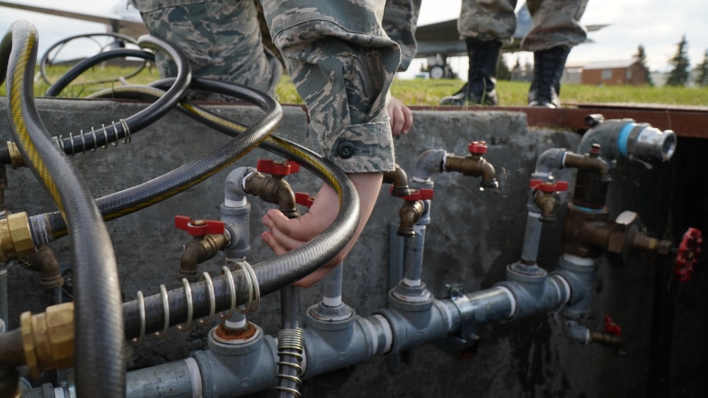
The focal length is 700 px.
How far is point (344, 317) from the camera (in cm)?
131.2
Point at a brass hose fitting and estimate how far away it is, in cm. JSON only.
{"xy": [48, 338], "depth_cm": 61.3}
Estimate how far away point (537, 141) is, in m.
1.801
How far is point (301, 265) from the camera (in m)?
0.728
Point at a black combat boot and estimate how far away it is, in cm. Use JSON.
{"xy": [478, 74], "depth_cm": 218.1}
